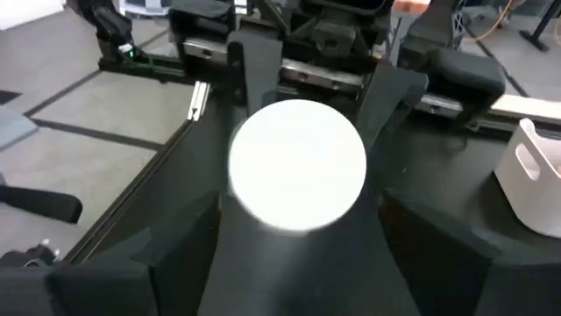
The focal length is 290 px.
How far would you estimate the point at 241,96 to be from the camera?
17.7cm

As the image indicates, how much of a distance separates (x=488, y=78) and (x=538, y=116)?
0.520 m

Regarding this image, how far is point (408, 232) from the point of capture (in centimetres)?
8.8

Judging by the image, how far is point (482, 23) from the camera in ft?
12.276

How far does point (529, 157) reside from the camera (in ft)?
1.160

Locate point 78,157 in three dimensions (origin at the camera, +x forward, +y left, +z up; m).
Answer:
(1.581, 1.113, -0.003)

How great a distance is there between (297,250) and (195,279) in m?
0.242

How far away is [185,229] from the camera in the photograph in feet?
0.243

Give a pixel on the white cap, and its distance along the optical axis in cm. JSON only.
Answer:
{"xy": [296, 165], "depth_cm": 8.8}

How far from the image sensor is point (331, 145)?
9.1 centimetres

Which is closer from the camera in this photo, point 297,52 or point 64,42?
point 297,52

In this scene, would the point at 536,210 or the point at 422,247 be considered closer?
the point at 422,247

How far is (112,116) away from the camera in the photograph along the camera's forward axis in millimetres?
1909

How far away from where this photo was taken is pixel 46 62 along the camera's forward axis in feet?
7.973

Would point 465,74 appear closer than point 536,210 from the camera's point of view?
Yes

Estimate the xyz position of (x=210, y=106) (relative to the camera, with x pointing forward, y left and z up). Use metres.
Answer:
(0.521, 0.123, 0.091)

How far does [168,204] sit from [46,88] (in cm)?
245.0

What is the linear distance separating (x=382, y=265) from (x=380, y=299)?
0.037 meters
